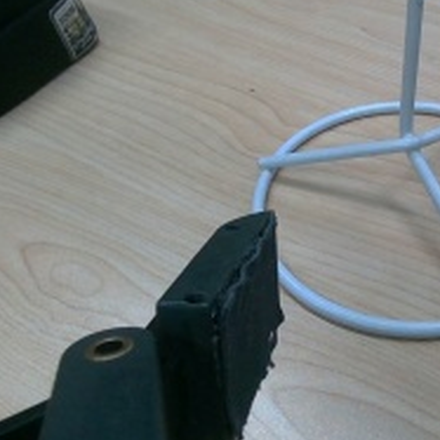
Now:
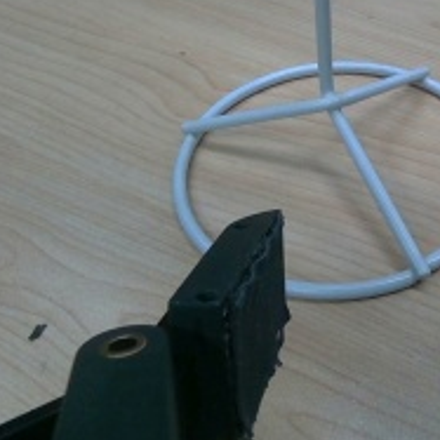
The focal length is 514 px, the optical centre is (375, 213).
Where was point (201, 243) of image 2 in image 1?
[282, 278]
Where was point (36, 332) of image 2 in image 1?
hidden
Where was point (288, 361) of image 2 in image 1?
[374, 397]
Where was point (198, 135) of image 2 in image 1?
[274, 170]
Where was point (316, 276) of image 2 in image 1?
[397, 314]
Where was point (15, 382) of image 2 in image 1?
hidden
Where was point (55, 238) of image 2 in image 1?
[140, 267]
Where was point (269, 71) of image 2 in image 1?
[337, 109]
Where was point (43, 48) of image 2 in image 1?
[119, 81]
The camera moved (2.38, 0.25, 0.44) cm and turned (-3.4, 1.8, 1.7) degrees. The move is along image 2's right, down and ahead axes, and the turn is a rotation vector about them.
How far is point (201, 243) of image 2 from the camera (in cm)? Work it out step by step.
In image 1: (282, 278)
Lens distortion: small
Corrected for the turn = (282, 278) rotated by (3.4, -1.8, -1.7) degrees = (267, 250)
Disparity in x = 267 - 201 = 66 px
Pixels from centre = 267 - 375 = -108 px
Depth = (focal length · move right - pixels from centre · move ahead) / disparity = (514 · 2.38 - (-108) · 0.44) / 66 = (1223.32 - (-47.52)) / 66 = 1270.84 / 66 = 19.3 cm
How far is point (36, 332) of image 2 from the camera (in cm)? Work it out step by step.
In image 1: hidden, so can't triangulate
Depth ≈ 16.8 cm
